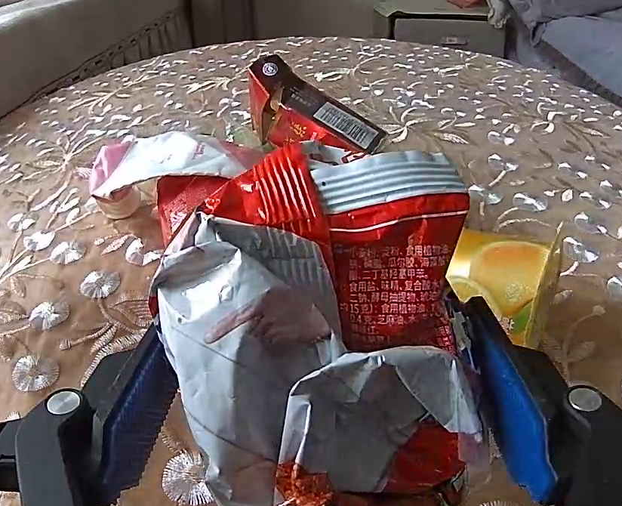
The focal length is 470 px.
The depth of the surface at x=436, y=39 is 59 inches.
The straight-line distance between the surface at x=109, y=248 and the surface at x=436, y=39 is 61 inches.
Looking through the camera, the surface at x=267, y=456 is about 3 inches away.
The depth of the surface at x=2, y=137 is 17 inches.
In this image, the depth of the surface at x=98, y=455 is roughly 3 inches.
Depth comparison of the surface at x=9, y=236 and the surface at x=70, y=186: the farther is the surface at x=70, y=186.
